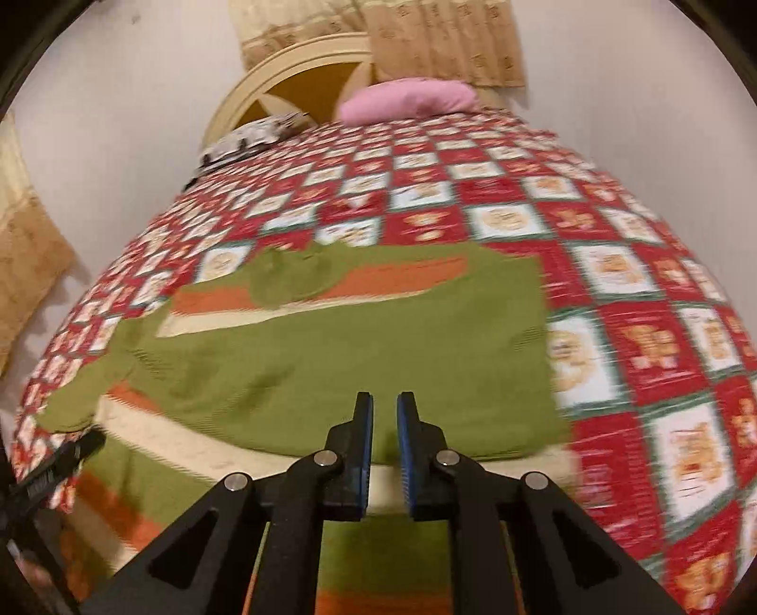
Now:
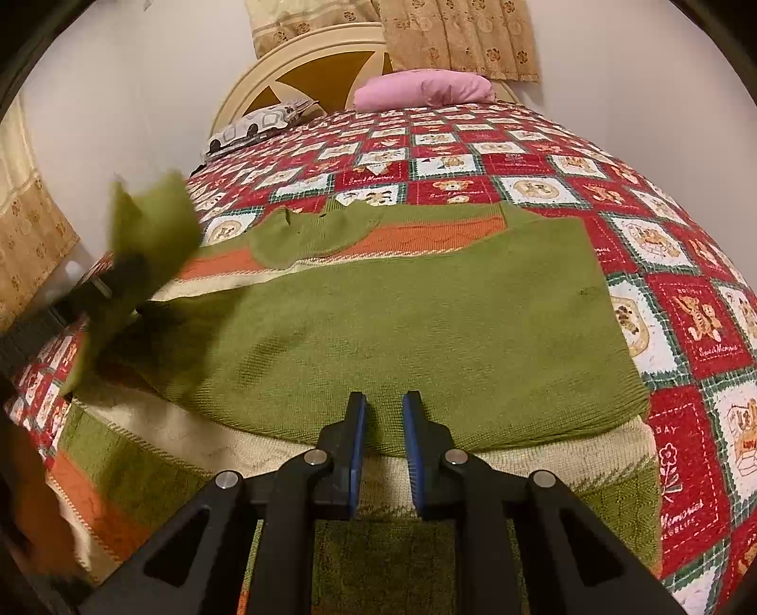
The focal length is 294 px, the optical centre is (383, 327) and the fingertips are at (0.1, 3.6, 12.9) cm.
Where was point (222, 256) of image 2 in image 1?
[219, 292]
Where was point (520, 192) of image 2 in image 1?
[487, 225]
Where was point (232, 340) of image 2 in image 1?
[233, 372]
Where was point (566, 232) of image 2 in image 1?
[518, 273]
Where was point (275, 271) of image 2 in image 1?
[267, 312]
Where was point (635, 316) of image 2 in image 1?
[580, 350]
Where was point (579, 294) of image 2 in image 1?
[519, 335]
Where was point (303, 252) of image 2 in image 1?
[291, 295]
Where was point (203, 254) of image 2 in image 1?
[202, 290]
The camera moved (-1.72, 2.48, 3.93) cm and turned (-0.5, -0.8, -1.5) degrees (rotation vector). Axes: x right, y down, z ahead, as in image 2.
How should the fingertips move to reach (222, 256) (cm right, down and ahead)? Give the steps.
In image 1: (219, 292)
Lens distortion: too large to triangulate
Depth by eye ~ 25.4 cm
Right of the camera ~ -16.0 cm
Down from the camera ~ -7.1 cm
Offset = (right, down, depth) - fingertips = (-16.0, -7.1, 25.4) - (0.1, 3.6, 12.9) = (-16.1, -10.7, 12.5) cm
Between the fingers? no
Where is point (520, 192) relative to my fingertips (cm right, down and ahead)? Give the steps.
In image 1: (487, 225)
Lens distortion: too large to triangulate
Depth by eye ~ 25.0 cm
Right of the camera ~ 13.8 cm
Down from the camera ~ -13.6 cm
Offset = (right, down, depth) - fingertips = (13.8, -13.6, 25.0) - (0.1, 3.6, 12.9) = (13.7, -17.2, 12.1) cm
Between the fingers? no
